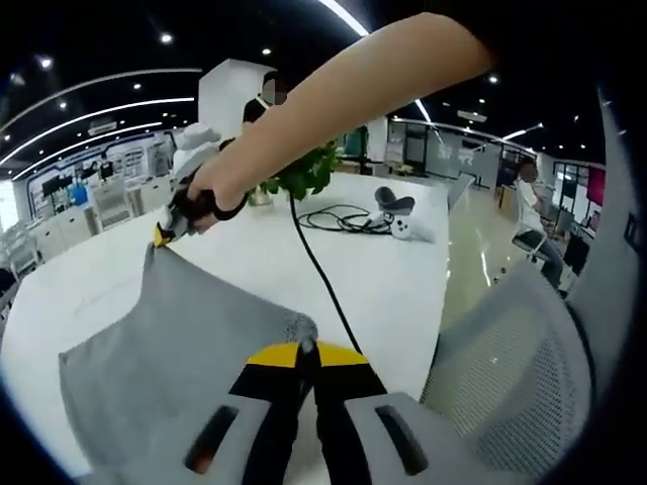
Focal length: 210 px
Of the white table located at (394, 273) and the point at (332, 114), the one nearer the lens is the point at (332, 114).
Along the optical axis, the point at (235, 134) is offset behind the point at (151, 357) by 260.9 centimetres.
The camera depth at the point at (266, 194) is 83.9 centimetres.
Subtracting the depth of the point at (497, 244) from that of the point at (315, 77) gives -216.1 centimetres.
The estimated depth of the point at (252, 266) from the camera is 44.0 centimetres.
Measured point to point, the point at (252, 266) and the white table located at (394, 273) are 30.1 centimetres apart.
